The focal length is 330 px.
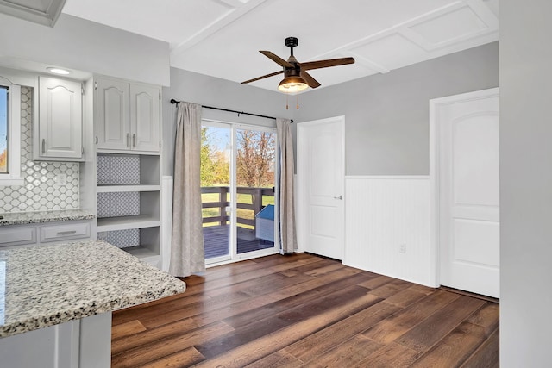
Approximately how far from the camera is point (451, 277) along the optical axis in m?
3.74

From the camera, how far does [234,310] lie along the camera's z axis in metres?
3.08

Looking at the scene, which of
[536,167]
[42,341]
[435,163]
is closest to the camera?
[42,341]

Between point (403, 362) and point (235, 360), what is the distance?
115 cm

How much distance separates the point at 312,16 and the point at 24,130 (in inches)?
114

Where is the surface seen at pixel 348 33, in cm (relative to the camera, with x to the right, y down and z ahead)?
(69, -145, 314)

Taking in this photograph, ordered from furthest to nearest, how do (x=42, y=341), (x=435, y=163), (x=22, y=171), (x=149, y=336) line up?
(x=435, y=163)
(x=22, y=171)
(x=149, y=336)
(x=42, y=341)

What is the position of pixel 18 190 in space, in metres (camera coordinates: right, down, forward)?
(-2.44, 0.07, 3.12)

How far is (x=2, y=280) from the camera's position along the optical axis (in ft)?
3.33

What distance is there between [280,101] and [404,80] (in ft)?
6.46

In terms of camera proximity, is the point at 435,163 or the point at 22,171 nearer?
the point at 22,171

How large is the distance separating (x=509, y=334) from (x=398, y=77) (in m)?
3.21

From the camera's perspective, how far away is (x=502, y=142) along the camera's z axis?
69.7 inches

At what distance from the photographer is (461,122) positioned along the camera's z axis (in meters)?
3.66

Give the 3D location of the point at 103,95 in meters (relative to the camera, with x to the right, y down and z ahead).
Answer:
(-1.66, -0.85, 3.15)

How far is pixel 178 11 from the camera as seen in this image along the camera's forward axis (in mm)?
2764

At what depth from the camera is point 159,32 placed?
126 inches

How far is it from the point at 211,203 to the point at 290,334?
93.2 inches

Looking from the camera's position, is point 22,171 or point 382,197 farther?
point 382,197

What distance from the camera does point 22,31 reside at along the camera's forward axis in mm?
2768

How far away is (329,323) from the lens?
2.82 m

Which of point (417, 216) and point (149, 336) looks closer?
point (149, 336)

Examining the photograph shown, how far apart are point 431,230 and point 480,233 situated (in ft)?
1.58
